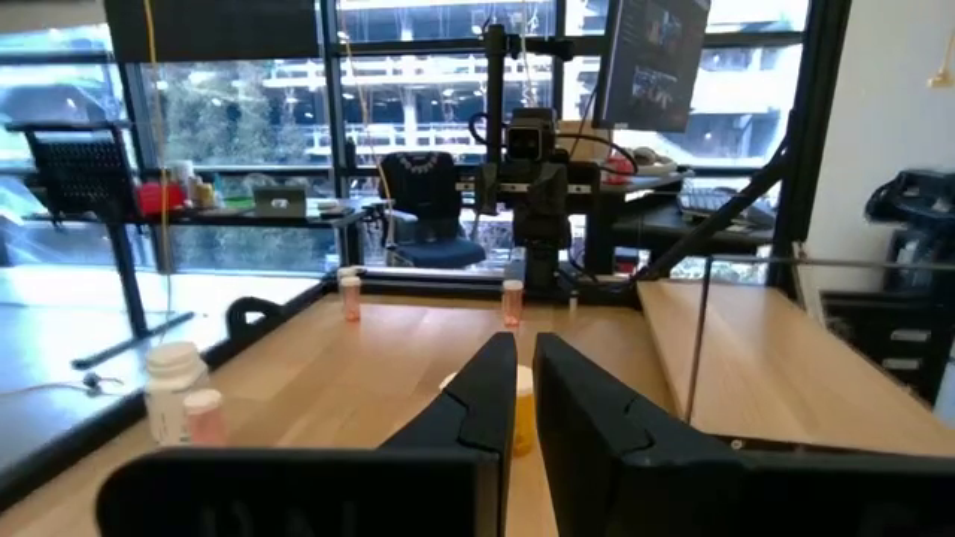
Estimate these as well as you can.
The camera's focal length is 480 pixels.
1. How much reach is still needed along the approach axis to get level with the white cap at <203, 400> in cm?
22.3
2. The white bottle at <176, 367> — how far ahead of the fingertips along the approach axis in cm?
25.5
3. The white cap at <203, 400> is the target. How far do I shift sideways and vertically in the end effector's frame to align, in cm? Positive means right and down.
(-23.0, 16.7)
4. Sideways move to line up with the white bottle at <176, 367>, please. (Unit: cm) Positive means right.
-26.8
